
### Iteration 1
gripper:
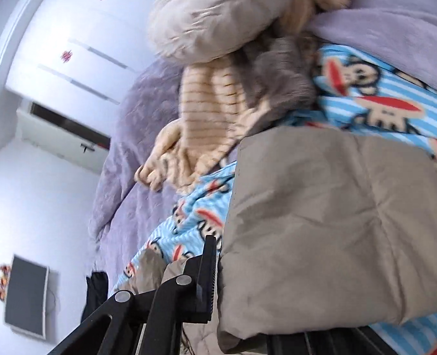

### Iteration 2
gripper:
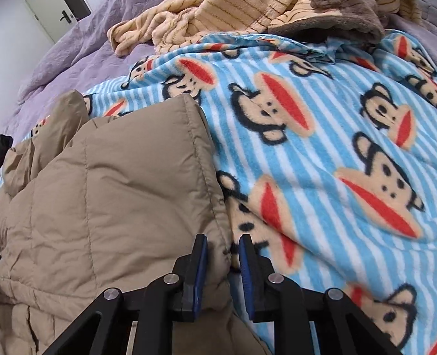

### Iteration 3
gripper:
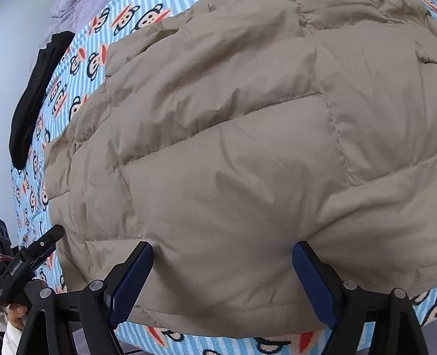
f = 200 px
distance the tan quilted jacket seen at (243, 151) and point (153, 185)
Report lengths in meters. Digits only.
0.058

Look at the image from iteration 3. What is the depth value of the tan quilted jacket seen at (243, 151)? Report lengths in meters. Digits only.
0.096

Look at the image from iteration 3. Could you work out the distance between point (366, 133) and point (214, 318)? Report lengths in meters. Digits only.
0.147

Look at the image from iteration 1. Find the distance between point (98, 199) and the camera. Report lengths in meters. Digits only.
0.872

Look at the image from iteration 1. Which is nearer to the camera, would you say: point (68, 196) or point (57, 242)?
point (57, 242)

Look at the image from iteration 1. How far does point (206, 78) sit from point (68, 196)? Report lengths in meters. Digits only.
2.600

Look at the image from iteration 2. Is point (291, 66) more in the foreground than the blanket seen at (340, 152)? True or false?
false

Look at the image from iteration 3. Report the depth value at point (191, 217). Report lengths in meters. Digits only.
0.105

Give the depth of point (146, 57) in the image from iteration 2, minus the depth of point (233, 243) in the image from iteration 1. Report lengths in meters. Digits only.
0.175

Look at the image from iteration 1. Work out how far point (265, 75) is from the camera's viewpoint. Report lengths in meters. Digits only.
0.240

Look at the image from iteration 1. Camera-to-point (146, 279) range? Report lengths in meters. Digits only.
0.339

